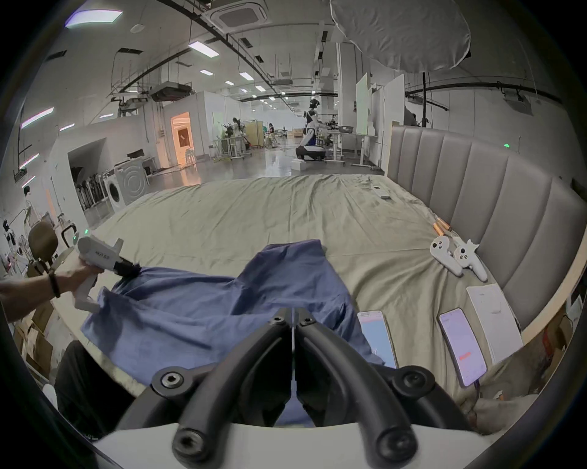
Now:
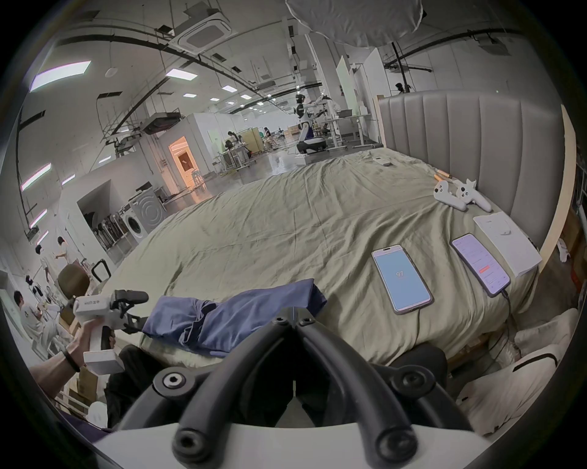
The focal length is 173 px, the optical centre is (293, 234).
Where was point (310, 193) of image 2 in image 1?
[294, 212]
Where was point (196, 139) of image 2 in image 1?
[199, 117]
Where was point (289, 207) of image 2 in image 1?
[266, 224]
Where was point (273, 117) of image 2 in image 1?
[280, 115]
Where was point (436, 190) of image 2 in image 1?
[433, 245]
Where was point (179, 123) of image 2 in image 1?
[188, 98]
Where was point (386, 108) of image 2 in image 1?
[399, 137]
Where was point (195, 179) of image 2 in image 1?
[187, 158]
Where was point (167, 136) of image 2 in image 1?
[172, 107]
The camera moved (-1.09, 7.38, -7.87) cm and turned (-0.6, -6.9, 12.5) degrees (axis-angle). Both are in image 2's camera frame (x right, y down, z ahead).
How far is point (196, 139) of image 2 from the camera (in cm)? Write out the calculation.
Match in image 1: (199, 117)
Lens distortion: too large to triangulate
Estimated depth ≈ 564.0 cm
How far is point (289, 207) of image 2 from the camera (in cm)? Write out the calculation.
Match in image 1: (266, 224)
Lens distortion: small
With the camera's turn undone = (266, 224) rotated by (0.6, 6.9, -12.5) degrees = (285, 226)
Parallax in y = 226 - 207 = 19 px
Pixels from centre = 226 - 234 = -8 px
Depth = (focal length · move down - pixels from centre · move ahead) / parallax = (173 · 7.38 - (-8) · (-7.87)) / 19 = (1276.74 - 62.96) / 19 = 1213.78 / 19 = 63.9 cm
